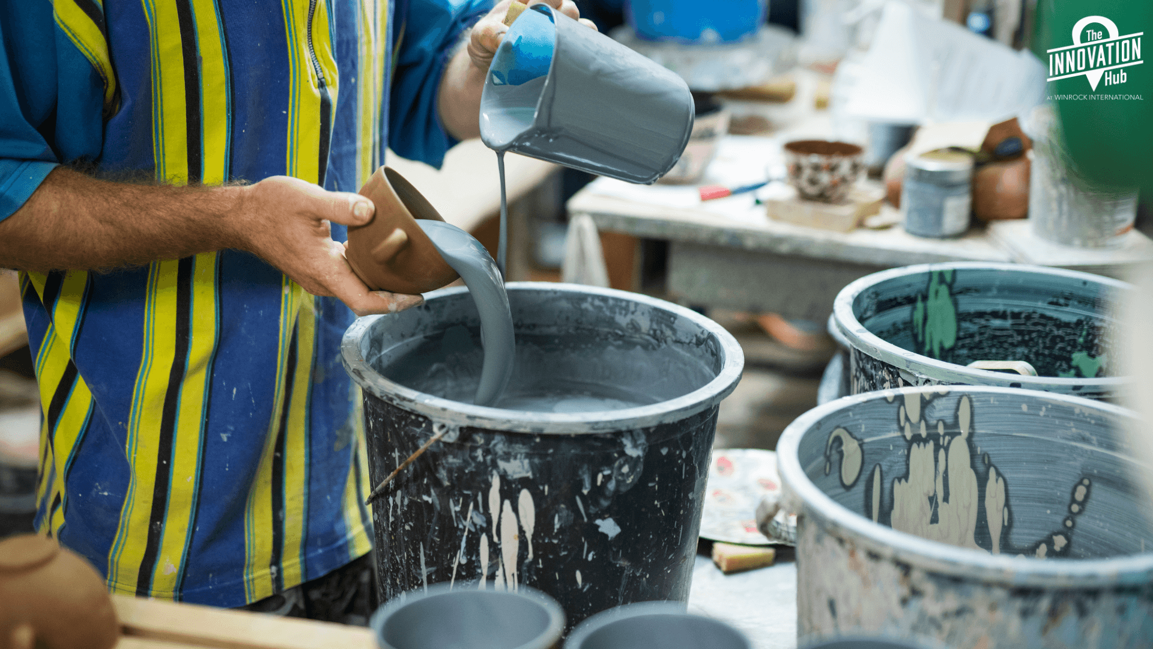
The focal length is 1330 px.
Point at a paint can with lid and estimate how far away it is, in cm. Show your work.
Position in the image: (937, 193)
Endpoints: (928, 235), (947, 149)
Size in the image = √((947 − 928)² + (235 − 149)²) = 88 px
Physical size ≈ 11.7 cm
Depth = focal length × physical size / size in the image = 1330 × 11.7 / 88 = 176.8 cm
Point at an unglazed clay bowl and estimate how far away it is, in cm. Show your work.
Position in the image: (397, 239)
Endpoints: (379, 169), (411, 294)
Size in the image = √((411 − 379)² + (294 − 169)²) = 129 px
Physical size ≈ 10.3 cm
Depth = focal length × physical size / size in the image = 1330 × 10.3 / 129 = 106.2 cm
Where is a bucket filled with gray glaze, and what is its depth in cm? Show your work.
Position in the image: (552, 463)
Endpoints: (369, 449), (711, 439)
Size in the image = √((711 − 369)² + (449 − 439)²) = 342 px
Physical size ≈ 27.0 cm
Depth = focal length × physical size / size in the image = 1330 × 27.0 / 342 = 105.0 cm
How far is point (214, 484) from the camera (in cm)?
123.5
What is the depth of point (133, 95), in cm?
114.2
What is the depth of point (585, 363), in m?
1.264
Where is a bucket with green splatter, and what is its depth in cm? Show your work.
Position in the image: (981, 328)
Endpoints: (834, 324), (1115, 333)
Size in the image = √((1115 − 834)² + (333 − 324)²) = 281 px
Physical size ≈ 26.1 cm
Depth = focal length × physical size / size in the image = 1330 × 26.1 / 281 = 123.5 cm
